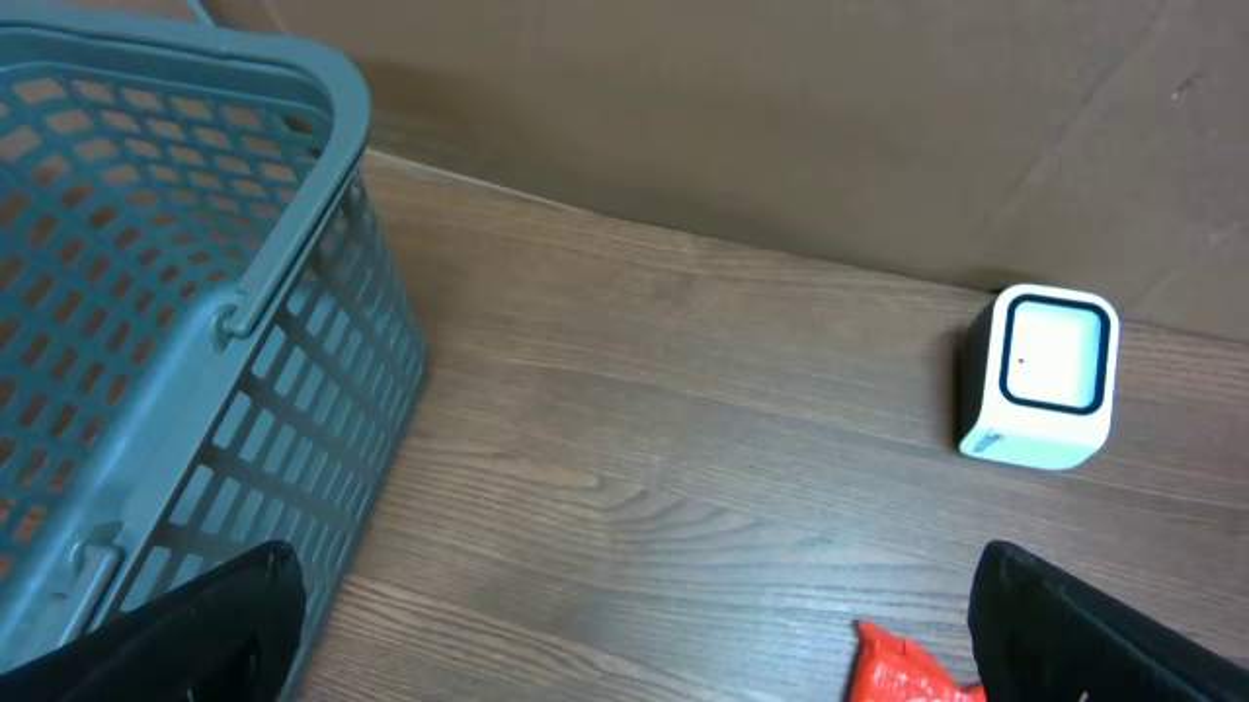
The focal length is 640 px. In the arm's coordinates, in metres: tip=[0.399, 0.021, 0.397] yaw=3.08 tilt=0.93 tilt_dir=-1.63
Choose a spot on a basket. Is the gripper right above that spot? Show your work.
Basket: pixel (215, 348)
Where the gripper would land: (627, 658)
Gap right in the picture ≈ -0.175 m
Gap up in the picture ≈ 0.109 m
Picture right, in the arm's axes = (cos(yaw), sin(yaw)) = (cos(3.08), sin(3.08)) = (-0.998, 0.062)
Picture up, in the arm's axes = (-sin(yaw), cos(yaw)) = (-0.062, -0.998)
Move = gap right · picture right + gap up · picture up = -0.175 · (-0.998, 0.062) + 0.109 · (-0.062, -0.998) = (0.168, -0.120) m
Goal = tip + move = (0.399, 0.021) + (0.168, -0.120) = (0.567, -0.099) m
Distance to move = √(0.168² + (-0.120)²) = 0.206 m
Lined up (within 0.02 m)? 0.206 ≥ 0.02, so no
